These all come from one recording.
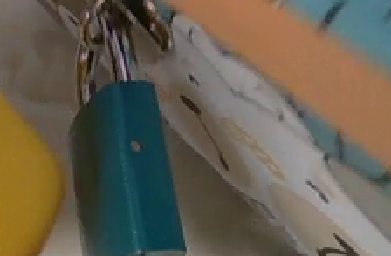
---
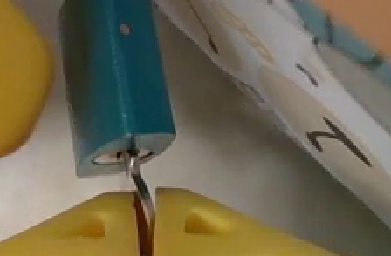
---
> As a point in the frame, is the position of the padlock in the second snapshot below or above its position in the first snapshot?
above
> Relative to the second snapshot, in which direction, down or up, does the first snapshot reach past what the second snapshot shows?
up
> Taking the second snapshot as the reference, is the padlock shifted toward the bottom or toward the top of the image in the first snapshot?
toward the bottom
